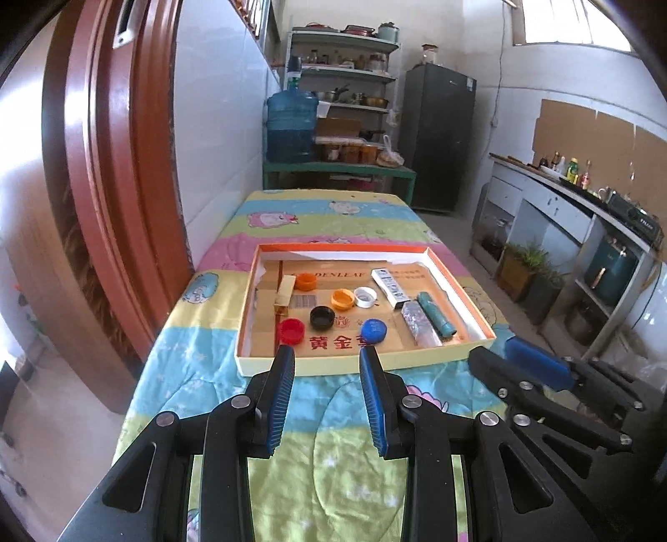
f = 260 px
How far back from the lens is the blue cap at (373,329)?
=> 11.5in
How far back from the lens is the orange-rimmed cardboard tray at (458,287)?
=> 13.8in
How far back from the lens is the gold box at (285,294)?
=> 12.6in
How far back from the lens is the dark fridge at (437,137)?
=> 75.6in
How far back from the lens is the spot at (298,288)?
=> 14.0in
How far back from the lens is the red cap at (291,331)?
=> 11.5in
